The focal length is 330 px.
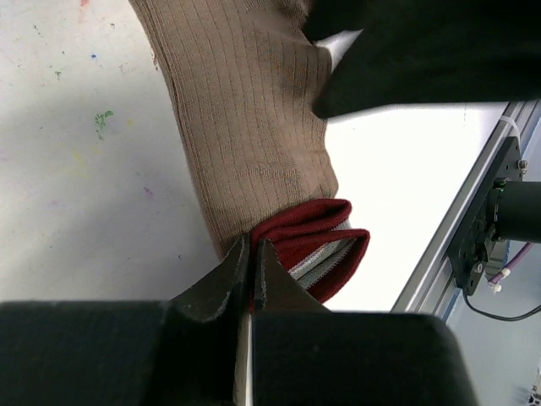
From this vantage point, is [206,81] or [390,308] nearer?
[206,81]

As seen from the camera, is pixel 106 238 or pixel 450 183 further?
pixel 450 183

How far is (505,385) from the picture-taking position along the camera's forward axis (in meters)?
0.486

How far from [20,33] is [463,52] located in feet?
0.435

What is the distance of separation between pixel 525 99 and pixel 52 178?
149mm

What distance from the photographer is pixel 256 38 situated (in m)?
0.148

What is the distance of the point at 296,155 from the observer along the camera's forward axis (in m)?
0.166

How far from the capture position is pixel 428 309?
0.292m

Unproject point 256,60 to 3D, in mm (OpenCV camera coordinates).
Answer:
(-6, -66, 149)

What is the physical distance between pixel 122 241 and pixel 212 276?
0.045m

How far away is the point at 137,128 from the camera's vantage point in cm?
12.1

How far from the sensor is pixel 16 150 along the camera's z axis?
99 mm

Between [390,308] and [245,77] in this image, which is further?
[390,308]

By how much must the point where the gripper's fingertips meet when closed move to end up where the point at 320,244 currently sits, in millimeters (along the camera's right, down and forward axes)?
(31, 1, 14)

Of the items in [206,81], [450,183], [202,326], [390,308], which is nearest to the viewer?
[202,326]

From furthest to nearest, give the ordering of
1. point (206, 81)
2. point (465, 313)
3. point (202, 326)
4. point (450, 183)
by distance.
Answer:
point (465, 313)
point (450, 183)
point (206, 81)
point (202, 326)

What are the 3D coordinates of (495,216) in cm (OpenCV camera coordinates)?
(23.1, 1.2, 33.3)

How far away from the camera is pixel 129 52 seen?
0.117 metres

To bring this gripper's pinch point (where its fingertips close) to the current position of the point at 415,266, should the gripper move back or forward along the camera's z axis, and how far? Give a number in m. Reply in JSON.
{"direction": "forward", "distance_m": 0.124}

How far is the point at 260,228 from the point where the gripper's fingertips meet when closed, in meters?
0.007

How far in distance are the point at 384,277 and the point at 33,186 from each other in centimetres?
21.9

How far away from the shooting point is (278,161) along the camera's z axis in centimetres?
15.9

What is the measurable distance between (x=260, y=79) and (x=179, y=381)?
5.37 inches

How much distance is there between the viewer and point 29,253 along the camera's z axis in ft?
0.338

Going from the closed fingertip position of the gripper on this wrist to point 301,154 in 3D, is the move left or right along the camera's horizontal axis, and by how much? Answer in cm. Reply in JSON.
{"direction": "right", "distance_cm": 2.2}

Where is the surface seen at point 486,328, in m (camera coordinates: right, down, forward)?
(0.263, 0.149, 0.396)

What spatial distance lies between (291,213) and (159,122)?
7.1cm
